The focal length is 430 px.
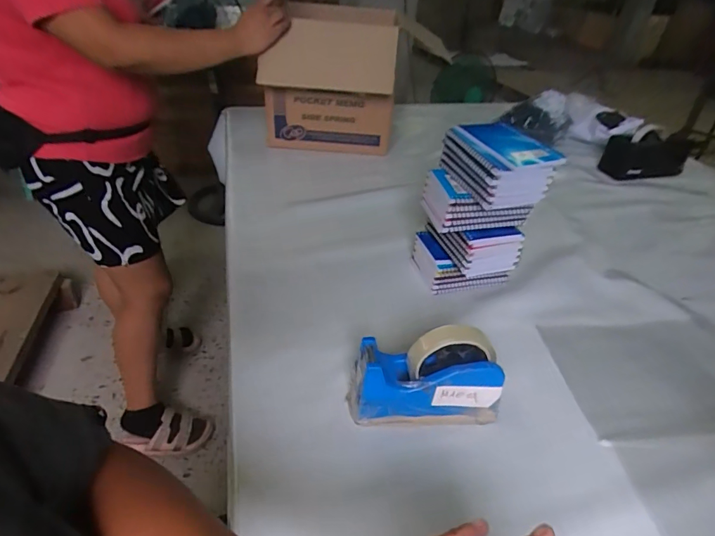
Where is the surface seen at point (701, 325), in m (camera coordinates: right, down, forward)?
(0.514, 0.087, 0.643)

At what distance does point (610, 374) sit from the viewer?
0.56 metres

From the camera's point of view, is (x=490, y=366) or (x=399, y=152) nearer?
(x=490, y=366)

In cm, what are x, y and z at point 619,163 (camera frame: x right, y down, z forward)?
(63.1, -25.1, 103.4)

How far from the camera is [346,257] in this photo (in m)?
0.72

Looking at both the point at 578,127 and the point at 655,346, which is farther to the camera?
the point at 578,127

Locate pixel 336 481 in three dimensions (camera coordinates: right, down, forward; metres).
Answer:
(-0.021, 0.209, 0.421)

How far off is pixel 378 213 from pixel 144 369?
0.94m

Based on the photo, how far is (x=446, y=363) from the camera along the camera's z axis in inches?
18.21

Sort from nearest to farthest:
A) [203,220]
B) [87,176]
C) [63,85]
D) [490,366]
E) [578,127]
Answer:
1. [490,366]
2. [63,85]
3. [87,176]
4. [578,127]
5. [203,220]

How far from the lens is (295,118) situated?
108.2 cm

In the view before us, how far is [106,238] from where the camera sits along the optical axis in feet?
3.34

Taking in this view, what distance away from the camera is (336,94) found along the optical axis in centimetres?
96.0

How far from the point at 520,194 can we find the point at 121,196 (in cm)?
89.9

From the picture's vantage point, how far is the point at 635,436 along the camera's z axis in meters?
0.49

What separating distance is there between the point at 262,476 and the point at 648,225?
89.3 cm

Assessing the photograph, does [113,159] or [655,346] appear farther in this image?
[113,159]

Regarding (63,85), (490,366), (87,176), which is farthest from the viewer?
(87,176)

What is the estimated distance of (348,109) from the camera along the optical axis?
100.8 cm

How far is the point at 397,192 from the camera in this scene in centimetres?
92.1

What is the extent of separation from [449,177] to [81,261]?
2.22m

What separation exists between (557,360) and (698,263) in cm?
45.1

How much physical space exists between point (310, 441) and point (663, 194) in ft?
3.33
